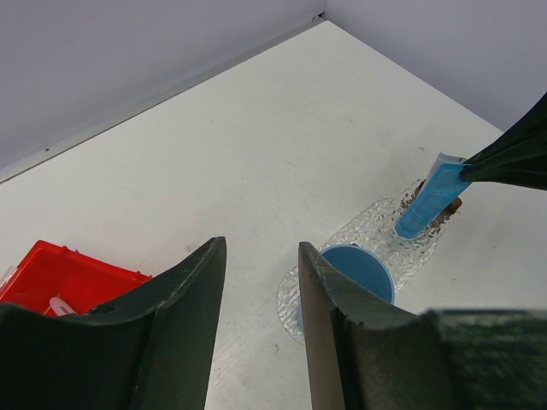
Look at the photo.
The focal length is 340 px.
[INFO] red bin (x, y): 51,278
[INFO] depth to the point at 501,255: 52.0 cm.
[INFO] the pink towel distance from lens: Not in the image.
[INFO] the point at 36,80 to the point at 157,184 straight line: 21.8 cm.
